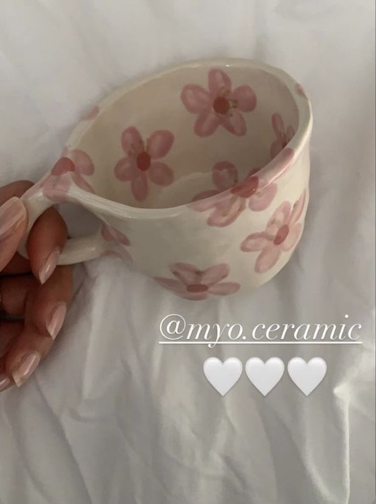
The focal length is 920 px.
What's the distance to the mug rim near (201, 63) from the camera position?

0.421 m

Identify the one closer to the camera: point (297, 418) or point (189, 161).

Point (297, 418)

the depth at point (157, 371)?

0.413 m

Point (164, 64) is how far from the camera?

0.430 m

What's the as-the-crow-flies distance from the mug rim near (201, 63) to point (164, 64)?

0.019 m

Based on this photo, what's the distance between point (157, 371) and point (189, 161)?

0.110 m

